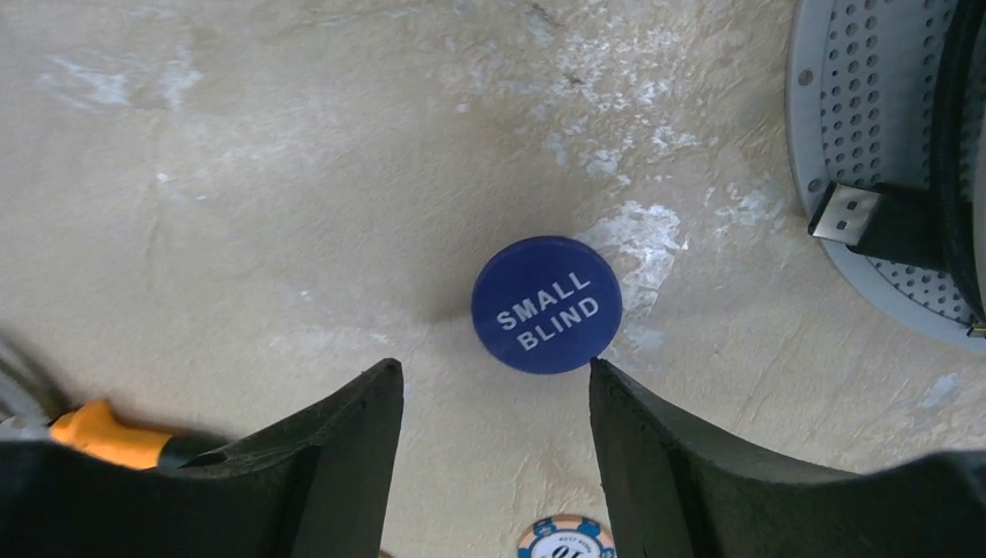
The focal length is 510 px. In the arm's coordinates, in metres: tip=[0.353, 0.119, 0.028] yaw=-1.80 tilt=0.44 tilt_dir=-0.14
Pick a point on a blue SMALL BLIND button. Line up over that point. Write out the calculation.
Blue SMALL BLIND button: at (545, 293)
Going straight down, the gripper lands at: (498, 351)
Error right in the picture ≈ 0.014 m
Error up in the picture ≈ 0.020 m
Picture right, in the arm's axes = (cos(yaw), sin(yaw)) = (cos(-1.80), sin(-1.80)) = (-0.227, -0.974)
Picture up, in the arm's axes = (-sin(yaw), cos(yaw)) = (0.974, -0.227)
Move = error right × picture right + error up × picture up = 0.014 × (-0.227, -0.974) + 0.020 × (0.974, -0.227) = (0.016, -0.018) m
Goal = tip + move = (0.353, 0.119) + (0.016, -0.018) = (0.369, 0.101) m
Distance to move = √(0.016² + (-0.018)²) = 0.024 m
Already lined up (within 0.02 m)? 0.024 ≥ 0.02, so no
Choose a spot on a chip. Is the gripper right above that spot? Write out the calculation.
Chip: at (563, 535)
Going straight down, the gripper lands at: (498, 351)
Error right in the picture ≈ 0.025 m
Error up in the picture ≈ -0.091 m
Picture right, in the arm's axes = (cos(yaw), sin(yaw)) = (cos(-1.80), sin(-1.80)) = (-0.227, -0.974)
Picture up, in the arm's axes = (-sin(yaw), cos(yaw)) = (0.974, -0.227)
Move = error right × picture right + error up × picture up = 0.025 × (-0.227, -0.974) + (-0.091) × (0.974, -0.227) = (-0.094, -0.004) m
Goal = tip + move = (0.353, 0.119) + (-0.094, -0.004) = (0.259, 0.115) m
Distance to move = √((-0.094)² + (-0.004)²) = 0.094 m
Lined up (within 0.02 m)? 0.094 ≥ 0.02, so no
